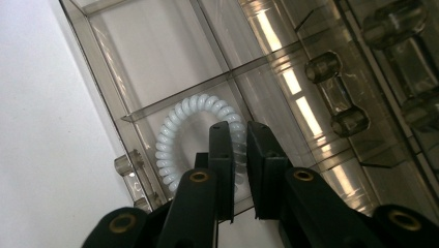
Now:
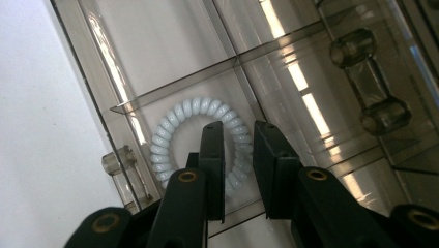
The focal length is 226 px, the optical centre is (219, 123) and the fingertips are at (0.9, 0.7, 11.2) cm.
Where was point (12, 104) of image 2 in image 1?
[31, 115]
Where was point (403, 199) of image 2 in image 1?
[370, 190]
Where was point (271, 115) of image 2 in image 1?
[262, 120]
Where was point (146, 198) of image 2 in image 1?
[153, 195]
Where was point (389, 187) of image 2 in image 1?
[360, 180]
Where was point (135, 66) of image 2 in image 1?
[140, 80]
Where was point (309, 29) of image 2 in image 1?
[292, 47]
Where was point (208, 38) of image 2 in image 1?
[205, 55]
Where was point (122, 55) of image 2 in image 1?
[129, 70]
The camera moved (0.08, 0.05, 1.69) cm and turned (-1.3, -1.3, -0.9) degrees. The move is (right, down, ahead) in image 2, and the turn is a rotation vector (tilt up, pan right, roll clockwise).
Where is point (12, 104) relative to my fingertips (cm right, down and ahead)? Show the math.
Same point in image 1: (31, 115)
Lens distortion: small
With the camera's turn undone = (31, 115) rotated by (1.3, 1.3, 0.9) degrees = (39, 107)
Disparity in x = 39 - 12 = 27 px
Pixels from centre = 39 - 219 = -180 px
Depth = (focal length * move right - pixels from centre * move ahead) / disparity = (226 * 0.08 - (-180) * 1.69) / 27 = (18.08 - (-304.2)) / 27 = 322.28 / 27 = 11.9 cm
Right of the camera = (x - centre x) * depth / focal length = (12 - 219) * 11.9 / 226 = -10.9 cm
Down from the camera = (y - centre y) * depth / focal length = (104 - 123) * 11.9 / 226 = -1.0 cm
From the fingertips = (right, down, depth) - fingertips = (-10.9, -1.0, 11.9) - (0.9, 0.7, 11.2) = (-11.8, -1.7, 0.7) cm
Between the fingers? no
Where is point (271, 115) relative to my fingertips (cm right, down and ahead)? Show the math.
Same point in image 1: (262, 120)
Lens distortion: small
With the camera's turn undone = (262, 120) rotated by (1.3, 1.3, 0.9) degrees = (267, 116)
Disparity in x = 267 - 271 = -4 px, too small to triangulate
Depth: about 12.7 cm
Right of the camera = (x - centre x) * depth / focal length = (271 - 219) * 12.7 / 226 = 2.9 cm
Down from the camera = (y - centre y) * depth / focal length = (115 - 123) * 12.7 / 226 = -0.4 cm
From the fingertips = (right, down, depth) - fingertips = (2.9, -0.4, 12.7) - (0.9, 0.7, 11.2) = (2.0, -1.1, 1.5) cm
Between the fingers? no
